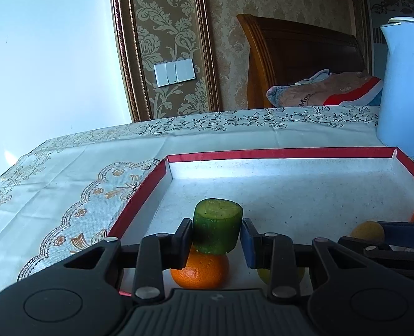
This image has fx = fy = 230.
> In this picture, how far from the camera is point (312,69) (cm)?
132.6 cm
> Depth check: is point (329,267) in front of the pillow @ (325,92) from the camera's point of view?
Yes
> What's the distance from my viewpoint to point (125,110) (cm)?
82.5 cm
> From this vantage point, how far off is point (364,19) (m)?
2.023 m
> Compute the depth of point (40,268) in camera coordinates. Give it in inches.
7.4 in
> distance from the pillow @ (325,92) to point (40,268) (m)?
1.175 m
